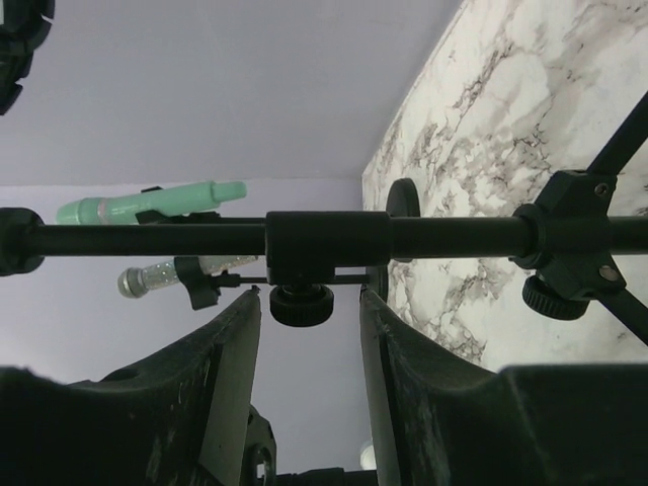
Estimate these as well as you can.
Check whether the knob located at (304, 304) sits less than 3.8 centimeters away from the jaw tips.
yes
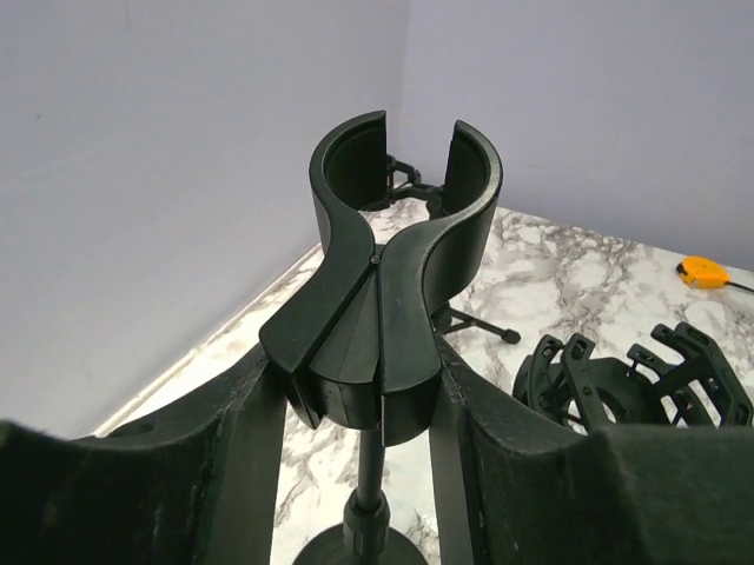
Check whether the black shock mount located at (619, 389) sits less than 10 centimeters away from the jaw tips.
no
